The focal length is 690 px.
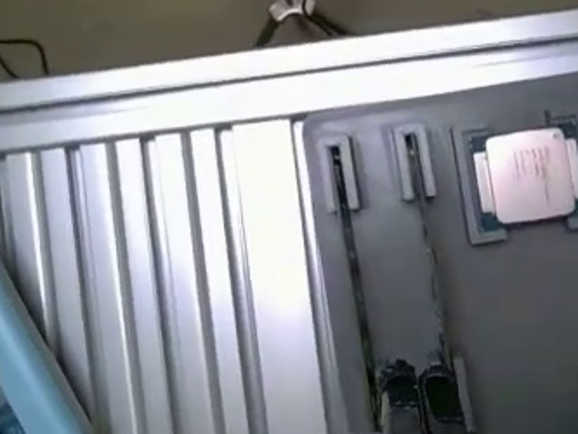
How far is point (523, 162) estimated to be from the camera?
0.310m

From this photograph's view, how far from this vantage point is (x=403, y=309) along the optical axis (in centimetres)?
33.0

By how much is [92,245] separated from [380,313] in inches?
5.92

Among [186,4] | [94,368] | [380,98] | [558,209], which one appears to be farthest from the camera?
[186,4]

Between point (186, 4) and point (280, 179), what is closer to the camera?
point (280, 179)

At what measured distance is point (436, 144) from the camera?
12.86 inches

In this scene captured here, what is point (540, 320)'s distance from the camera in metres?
0.320

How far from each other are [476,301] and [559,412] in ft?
0.217

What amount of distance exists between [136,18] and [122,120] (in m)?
0.946

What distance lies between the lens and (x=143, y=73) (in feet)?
1.162

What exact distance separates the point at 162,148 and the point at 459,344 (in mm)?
178

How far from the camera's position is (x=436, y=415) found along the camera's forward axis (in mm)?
129

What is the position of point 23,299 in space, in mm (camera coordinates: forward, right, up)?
(364, -134, -42)

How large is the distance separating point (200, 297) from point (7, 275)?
9.0 cm

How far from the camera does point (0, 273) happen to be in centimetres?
33.4

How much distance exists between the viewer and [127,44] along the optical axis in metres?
1.234

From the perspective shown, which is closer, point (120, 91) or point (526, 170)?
point (526, 170)

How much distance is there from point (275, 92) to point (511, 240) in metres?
0.139

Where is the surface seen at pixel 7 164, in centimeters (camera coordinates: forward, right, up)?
(36.6, -14.4, 2.8)

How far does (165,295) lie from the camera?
0.358 metres

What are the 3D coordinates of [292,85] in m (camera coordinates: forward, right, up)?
(0.347, 0.002, 0.067)

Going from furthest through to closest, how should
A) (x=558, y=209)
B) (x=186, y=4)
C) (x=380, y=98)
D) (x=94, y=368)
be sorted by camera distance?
(x=186, y=4) → (x=94, y=368) → (x=380, y=98) → (x=558, y=209)

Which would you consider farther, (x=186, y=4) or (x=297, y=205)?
(x=186, y=4)
